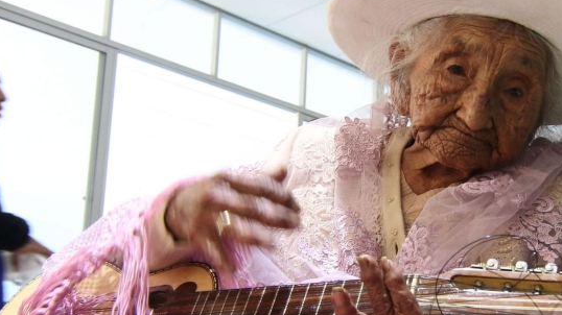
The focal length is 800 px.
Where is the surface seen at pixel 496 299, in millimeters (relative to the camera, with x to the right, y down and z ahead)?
(222, 147, 817)

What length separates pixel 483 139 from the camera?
1.35 m

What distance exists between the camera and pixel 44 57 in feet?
14.0

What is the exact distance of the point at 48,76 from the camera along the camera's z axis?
4.30 meters

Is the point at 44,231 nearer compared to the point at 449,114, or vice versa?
the point at 449,114

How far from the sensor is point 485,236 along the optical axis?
50.2 inches

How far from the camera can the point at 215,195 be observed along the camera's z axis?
45.0 inches

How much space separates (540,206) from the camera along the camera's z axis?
1.32m

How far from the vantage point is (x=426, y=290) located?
883mm

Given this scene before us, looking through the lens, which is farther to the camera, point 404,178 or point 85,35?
point 85,35

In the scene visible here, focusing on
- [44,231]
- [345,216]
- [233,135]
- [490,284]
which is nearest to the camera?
[490,284]

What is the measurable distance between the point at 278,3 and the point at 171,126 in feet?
3.31

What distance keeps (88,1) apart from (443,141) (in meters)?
3.55

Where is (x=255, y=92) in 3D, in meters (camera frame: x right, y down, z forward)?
(-0.17, -0.44, 5.34)

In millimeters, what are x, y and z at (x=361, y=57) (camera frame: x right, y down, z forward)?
(170, -210, 1672)

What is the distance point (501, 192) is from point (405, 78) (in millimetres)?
331

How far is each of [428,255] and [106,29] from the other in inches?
142

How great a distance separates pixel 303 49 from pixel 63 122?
197 cm

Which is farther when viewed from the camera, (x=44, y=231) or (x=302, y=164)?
(x=44, y=231)

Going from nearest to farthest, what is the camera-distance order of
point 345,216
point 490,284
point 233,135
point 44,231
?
point 490,284, point 345,216, point 44,231, point 233,135

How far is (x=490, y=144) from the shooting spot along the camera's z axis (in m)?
1.36

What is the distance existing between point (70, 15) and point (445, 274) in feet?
12.6

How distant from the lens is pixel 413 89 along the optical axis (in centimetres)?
146
